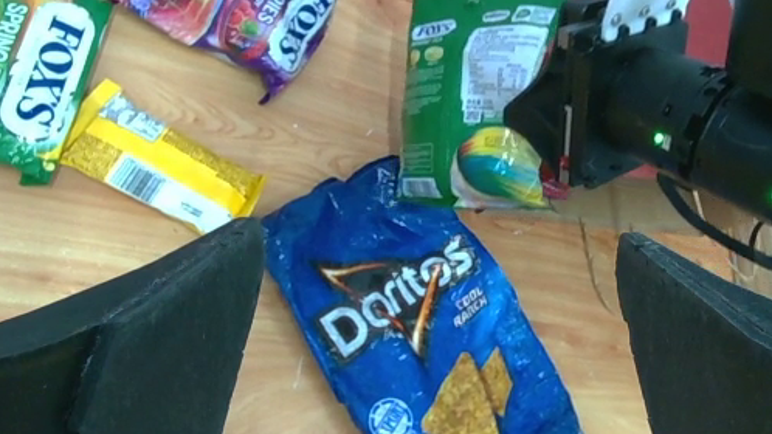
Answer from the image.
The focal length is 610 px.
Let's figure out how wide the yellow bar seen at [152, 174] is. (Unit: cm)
around 5.1 cm
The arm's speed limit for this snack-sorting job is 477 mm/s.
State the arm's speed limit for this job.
The arm's speed limit is 477 mm/s.
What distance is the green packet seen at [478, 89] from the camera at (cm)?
around 42.0 cm
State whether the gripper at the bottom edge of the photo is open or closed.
Open
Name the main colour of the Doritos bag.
Blue
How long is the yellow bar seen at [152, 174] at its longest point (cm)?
around 12.4 cm
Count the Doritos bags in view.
Just one
